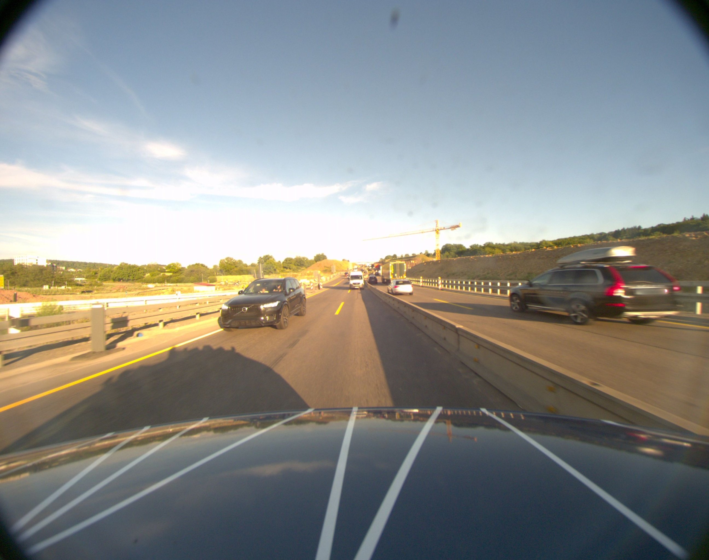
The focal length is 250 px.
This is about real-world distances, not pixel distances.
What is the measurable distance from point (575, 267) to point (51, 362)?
3122 centimetres

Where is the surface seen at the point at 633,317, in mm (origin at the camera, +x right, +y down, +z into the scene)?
(6349, 786, 5703)

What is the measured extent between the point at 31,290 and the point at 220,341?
315ft

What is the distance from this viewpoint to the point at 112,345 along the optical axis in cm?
701

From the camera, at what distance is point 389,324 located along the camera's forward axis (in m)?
9.19

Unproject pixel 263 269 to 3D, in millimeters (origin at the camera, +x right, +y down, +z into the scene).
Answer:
(-9351, -1336, 25131)

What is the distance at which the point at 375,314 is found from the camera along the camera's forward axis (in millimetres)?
11741

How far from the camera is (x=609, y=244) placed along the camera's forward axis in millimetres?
21590

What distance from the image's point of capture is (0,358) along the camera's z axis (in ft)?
15.7

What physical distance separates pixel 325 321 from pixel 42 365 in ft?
24.3

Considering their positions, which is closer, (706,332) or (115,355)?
(706,332)

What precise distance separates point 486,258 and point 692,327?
40226 millimetres

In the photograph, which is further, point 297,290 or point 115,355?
point 297,290

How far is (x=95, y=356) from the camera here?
18.5 ft

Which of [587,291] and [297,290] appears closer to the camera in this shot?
[587,291]

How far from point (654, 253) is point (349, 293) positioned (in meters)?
23.9

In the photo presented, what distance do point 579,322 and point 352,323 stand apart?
778 cm

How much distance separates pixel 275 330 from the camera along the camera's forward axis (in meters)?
7.91

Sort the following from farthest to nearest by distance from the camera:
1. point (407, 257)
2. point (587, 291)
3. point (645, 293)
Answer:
1. point (407, 257)
2. point (587, 291)
3. point (645, 293)

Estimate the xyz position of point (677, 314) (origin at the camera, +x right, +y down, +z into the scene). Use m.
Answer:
(6.56, 0.65, 5.07)

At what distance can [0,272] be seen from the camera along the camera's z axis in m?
62.6

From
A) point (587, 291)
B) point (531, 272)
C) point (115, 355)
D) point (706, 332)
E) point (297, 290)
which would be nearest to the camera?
point (706, 332)

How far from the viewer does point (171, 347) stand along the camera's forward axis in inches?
269
